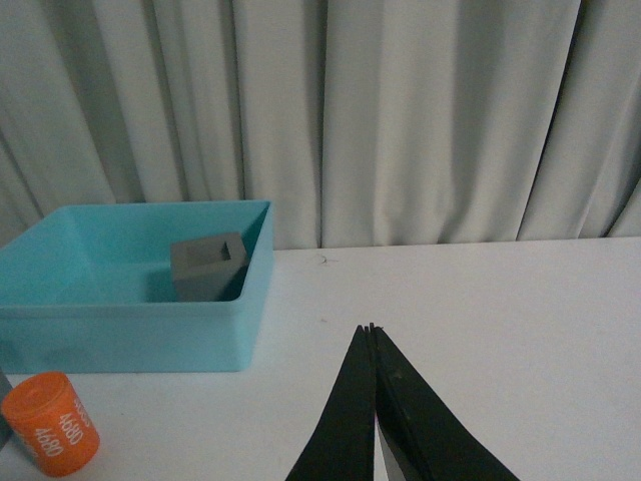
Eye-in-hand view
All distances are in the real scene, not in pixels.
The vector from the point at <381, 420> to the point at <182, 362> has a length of 39.1cm.
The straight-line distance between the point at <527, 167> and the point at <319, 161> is 30.0cm.
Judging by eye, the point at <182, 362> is 42.7cm from the camera.
